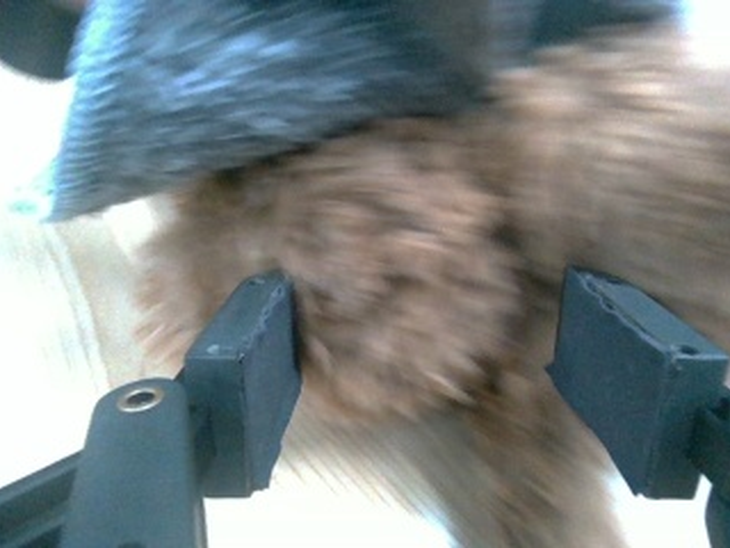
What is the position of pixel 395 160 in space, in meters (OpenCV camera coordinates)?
(0.006, -0.020, 0.089)

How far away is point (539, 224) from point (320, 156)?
0.139 ft

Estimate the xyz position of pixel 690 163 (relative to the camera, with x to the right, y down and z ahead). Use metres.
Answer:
(0.053, -0.018, 0.078)

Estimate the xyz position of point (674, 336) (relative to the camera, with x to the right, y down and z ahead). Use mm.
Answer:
(45, 9, 69)

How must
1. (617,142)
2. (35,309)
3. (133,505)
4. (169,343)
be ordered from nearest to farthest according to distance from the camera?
(133,505) → (617,142) → (169,343) → (35,309)

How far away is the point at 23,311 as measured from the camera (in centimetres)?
17.9

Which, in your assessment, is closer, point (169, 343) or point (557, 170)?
point (557, 170)

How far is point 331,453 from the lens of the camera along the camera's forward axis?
0.450 feet

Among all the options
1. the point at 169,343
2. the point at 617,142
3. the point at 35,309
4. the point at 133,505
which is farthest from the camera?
the point at 35,309

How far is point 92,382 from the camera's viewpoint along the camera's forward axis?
0.157m

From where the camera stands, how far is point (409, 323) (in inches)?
3.51

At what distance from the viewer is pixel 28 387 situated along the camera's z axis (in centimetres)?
15.6

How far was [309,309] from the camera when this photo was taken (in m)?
0.094

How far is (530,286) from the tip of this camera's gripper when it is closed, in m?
0.026

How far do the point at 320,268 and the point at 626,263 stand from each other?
55 millimetres

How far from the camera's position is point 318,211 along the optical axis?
3.60 inches

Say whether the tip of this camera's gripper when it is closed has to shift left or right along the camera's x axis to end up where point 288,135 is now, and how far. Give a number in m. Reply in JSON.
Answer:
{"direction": "left", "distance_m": 0.028}

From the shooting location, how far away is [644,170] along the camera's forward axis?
80 millimetres

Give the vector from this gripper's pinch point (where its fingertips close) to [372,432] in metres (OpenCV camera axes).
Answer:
(-0.012, 0.035, 0.025)

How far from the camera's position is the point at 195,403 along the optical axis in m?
0.070

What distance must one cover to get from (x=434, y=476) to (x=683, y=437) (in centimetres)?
7.0

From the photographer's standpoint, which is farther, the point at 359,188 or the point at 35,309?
the point at 35,309

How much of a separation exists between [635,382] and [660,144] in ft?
0.128

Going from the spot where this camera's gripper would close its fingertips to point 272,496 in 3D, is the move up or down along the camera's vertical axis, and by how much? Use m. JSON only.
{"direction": "down", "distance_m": 0.050}

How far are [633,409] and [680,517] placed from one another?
0.187 feet

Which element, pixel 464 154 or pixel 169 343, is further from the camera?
pixel 169 343

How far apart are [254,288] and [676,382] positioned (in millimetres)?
68
